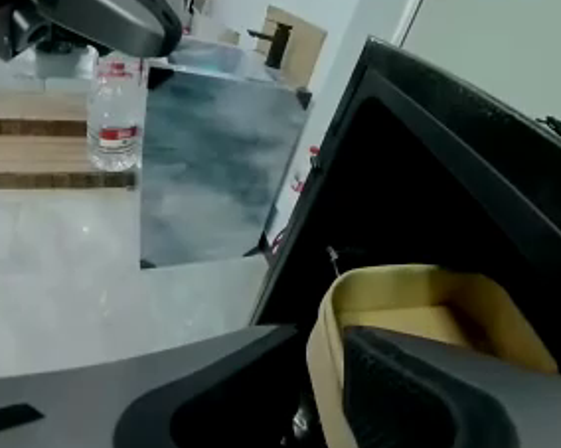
1. Is the spot located at 560,220 farther from the camera than the spot at pixel 281,245? (yes/no)
no
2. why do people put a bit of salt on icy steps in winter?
to help melt the ice
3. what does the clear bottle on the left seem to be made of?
clear plastic
4. Give me the direct distance from the spot located at 560,220 to the container located at 429,308.
6.7 in
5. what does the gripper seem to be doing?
it seems to be reaching for or handling the yellowish open-topped thing in front of the black panel.
6. So how far away from us is the container located at 429,308 in this picture?
8.2 in
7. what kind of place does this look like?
it looks like an indoor room with pale walls and a shiny, light-coloured surface.
